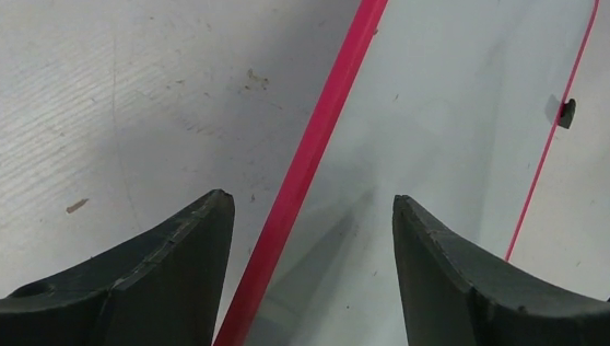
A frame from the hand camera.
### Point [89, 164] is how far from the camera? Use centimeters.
27

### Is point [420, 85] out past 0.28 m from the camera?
no

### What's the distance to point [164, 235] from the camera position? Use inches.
4

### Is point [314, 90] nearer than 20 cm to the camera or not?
no

